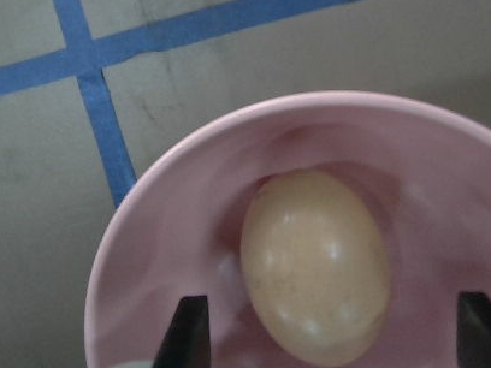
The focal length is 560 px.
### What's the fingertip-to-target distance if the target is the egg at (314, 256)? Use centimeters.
2.1 centimeters.

